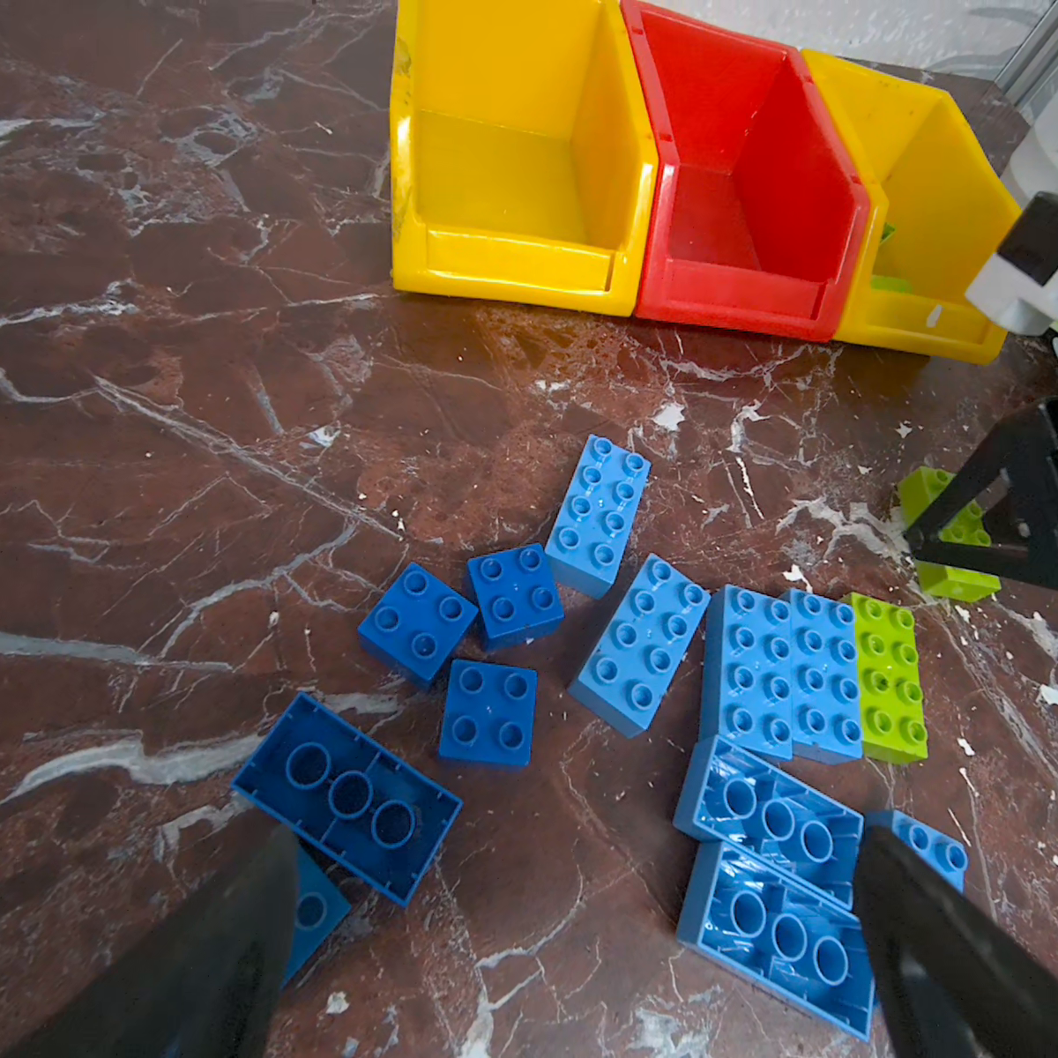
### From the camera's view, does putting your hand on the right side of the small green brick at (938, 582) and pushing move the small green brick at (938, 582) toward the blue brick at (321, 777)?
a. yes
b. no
a

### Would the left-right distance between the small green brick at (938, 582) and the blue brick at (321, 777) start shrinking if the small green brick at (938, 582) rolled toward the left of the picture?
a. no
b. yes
b

